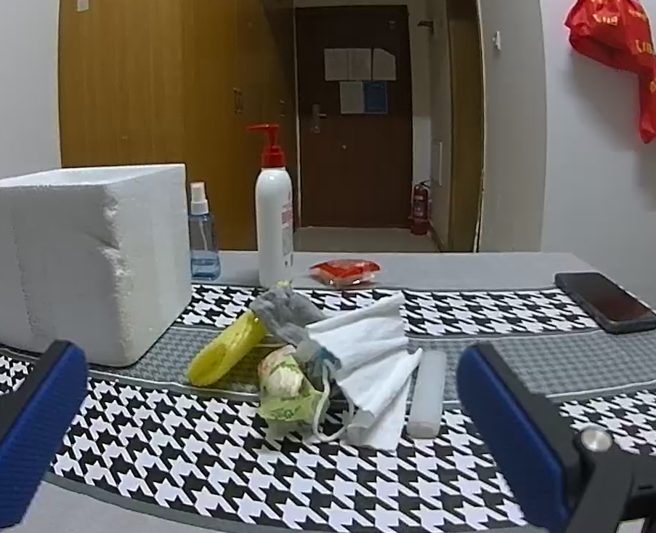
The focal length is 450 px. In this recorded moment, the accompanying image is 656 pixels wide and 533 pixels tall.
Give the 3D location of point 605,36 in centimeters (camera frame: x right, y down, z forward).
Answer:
(91.1, -67.8, 107.0)

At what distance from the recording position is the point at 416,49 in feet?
11.79

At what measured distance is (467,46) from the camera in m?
2.55

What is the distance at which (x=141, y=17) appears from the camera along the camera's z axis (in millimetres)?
1377

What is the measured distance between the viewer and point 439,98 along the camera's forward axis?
316.5 centimetres

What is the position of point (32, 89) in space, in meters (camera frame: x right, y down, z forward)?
(-1.120, -0.660, 1.325)

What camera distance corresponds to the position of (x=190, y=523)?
0.20m

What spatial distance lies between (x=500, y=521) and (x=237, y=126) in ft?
7.17

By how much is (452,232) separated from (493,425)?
9.886ft

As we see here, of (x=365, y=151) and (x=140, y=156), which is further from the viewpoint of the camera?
(x=365, y=151)

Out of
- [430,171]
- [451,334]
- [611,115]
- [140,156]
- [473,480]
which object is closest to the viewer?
[473,480]

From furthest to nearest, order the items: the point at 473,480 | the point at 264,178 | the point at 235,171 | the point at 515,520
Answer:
the point at 235,171 → the point at 264,178 → the point at 473,480 → the point at 515,520

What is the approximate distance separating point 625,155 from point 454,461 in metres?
1.48

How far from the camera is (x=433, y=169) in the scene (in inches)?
145.77

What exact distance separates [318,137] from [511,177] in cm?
251.0

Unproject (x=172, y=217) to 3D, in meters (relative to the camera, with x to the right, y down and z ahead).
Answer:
(-0.158, -0.048, 0.432)

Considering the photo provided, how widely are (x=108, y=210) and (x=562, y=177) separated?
141.5 centimetres

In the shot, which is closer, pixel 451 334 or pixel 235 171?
pixel 451 334

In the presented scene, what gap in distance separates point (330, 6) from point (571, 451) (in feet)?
13.78

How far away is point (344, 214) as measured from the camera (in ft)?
13.46

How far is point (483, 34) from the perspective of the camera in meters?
1.88

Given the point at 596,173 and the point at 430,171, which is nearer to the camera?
the point at 596,173

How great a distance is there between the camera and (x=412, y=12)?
11.452ft
